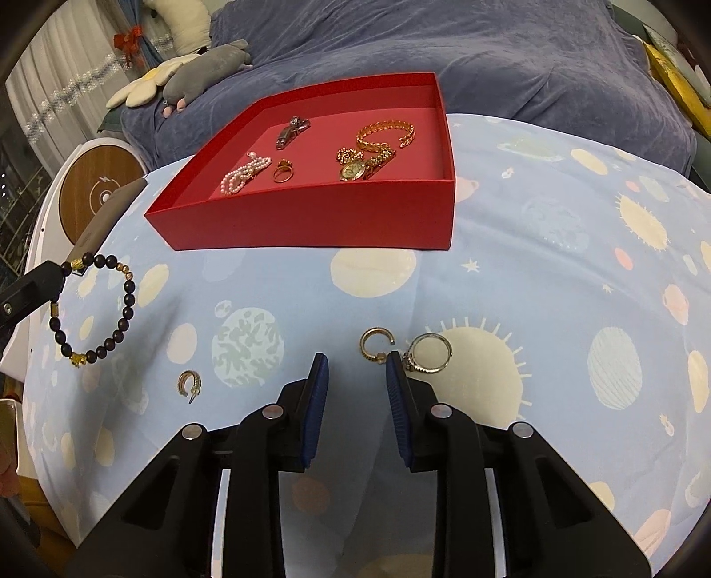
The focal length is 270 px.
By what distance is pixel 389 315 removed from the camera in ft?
0.46

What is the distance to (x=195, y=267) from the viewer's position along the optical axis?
0.20 meters

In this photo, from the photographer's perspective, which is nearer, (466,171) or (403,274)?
(403,274)

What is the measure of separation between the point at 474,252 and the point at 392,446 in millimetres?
115

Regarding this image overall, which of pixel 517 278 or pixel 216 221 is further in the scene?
pixel 216 221

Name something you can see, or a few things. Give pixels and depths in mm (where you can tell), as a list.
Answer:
- silver ring (429, 354)
- box (311, 218): 153 mm
- round wooden-topped stool (100, 196)
- gold earring (190, 383): 140 mm
- gold open ring (376, 345)

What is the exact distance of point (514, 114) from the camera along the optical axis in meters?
0.50

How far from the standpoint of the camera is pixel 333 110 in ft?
0.98

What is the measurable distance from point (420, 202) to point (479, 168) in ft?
0.35

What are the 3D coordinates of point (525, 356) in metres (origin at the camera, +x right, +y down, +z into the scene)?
(0.083, 0.033, 0.113)

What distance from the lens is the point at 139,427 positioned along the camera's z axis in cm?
12.6

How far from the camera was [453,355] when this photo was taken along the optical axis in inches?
4.82

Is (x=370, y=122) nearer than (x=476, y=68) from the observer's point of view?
Yes

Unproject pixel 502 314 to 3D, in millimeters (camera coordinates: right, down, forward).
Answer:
(76, 13, 127)

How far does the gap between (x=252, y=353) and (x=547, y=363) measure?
15.7 cm

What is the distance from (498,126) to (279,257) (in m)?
0.26

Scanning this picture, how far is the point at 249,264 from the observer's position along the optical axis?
182 mm

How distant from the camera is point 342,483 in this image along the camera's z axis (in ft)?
0.33
